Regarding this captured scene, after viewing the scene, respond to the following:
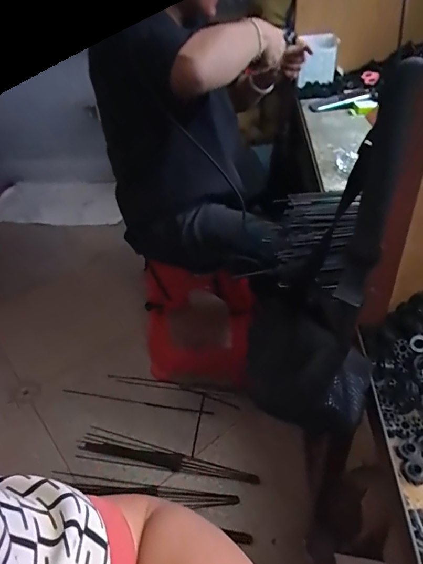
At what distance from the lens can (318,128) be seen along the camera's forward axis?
105.8 cm

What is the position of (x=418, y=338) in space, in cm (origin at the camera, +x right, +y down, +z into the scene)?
(22.1, 6.0, 43.0)

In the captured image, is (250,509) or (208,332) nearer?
(250,509)

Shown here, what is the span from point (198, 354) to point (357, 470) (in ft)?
2.093

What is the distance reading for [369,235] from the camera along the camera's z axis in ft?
1.123

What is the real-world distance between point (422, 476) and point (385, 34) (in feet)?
4.927

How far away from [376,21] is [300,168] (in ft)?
1.701

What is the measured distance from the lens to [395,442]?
382 millimetres

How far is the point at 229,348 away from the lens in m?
1.395

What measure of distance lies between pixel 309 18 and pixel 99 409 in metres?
1.537

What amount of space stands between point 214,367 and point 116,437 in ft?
1.294

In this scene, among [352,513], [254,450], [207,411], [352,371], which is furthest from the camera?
[207,411]

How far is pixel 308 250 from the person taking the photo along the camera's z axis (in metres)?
0.510

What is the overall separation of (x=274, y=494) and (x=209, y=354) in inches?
19.56

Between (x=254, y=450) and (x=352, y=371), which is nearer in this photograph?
(x=352, y=371)

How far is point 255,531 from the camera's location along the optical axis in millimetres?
1042

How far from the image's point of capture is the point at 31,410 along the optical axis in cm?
148.1

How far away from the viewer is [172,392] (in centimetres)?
143.8

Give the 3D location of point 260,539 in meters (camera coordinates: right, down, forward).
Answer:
(0.125, 0.656, 1.025)

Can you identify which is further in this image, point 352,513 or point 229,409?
point 229,409

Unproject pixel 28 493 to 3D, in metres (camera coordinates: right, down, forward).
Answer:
(-0.100, 0.115, 0.219)

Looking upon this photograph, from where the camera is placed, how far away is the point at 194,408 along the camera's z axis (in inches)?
54.04

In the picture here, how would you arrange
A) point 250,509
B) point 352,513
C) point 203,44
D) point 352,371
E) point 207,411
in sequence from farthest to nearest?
point 207,411 > point 250,509 > point 352,513 > point 203,44 > point 352,371
